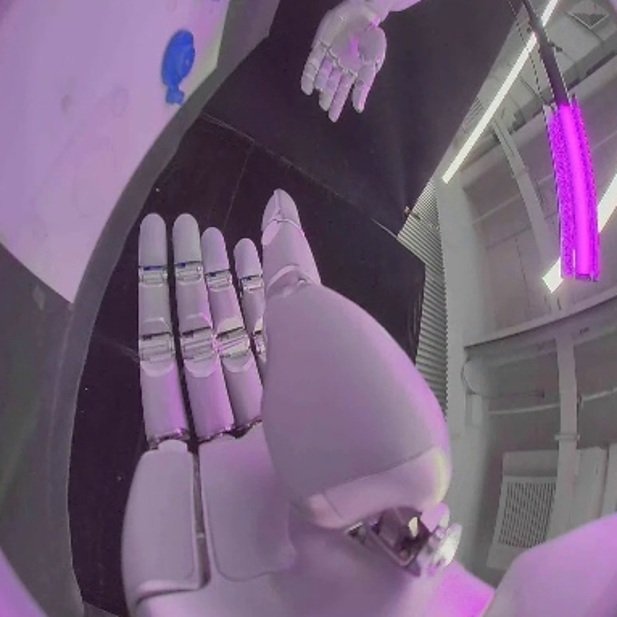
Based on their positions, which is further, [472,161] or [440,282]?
[472,161]

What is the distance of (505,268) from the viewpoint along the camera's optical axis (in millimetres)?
1734

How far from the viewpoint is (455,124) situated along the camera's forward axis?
2.554 ft

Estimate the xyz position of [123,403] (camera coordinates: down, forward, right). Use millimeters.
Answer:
(240, 498, -554)

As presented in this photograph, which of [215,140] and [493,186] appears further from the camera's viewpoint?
[493,186]

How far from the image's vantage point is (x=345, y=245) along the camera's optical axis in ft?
3.12

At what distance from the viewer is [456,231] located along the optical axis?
70.08 inches

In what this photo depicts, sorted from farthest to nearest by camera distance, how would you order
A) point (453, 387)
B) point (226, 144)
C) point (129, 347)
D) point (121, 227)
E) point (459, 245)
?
point (459, 245) → point (453, 387) → point (226, 144) → point (129, 347) → point (121, 227)

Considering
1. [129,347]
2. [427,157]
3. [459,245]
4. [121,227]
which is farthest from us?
[459,245]

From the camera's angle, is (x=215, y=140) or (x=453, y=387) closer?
(x=215, y=140)

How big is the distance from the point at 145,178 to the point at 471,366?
1.97 meters

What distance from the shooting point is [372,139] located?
0.83m

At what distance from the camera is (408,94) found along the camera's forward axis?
689 millimetres

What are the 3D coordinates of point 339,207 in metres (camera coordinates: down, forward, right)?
(-0.378, 0.964, 0.143)

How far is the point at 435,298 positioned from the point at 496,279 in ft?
4.05

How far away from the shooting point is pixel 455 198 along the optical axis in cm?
196.0

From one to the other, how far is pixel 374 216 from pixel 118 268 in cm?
118.3

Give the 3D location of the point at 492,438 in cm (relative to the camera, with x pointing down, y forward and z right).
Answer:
(97.3, 142.0, 162.7)

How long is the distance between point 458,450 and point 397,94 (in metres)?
1.74

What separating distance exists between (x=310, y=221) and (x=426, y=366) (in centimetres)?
96.0

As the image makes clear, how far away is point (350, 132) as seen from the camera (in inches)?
31.76

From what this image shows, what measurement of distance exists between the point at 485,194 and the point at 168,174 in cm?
307.3

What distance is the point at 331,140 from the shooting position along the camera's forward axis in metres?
0.82
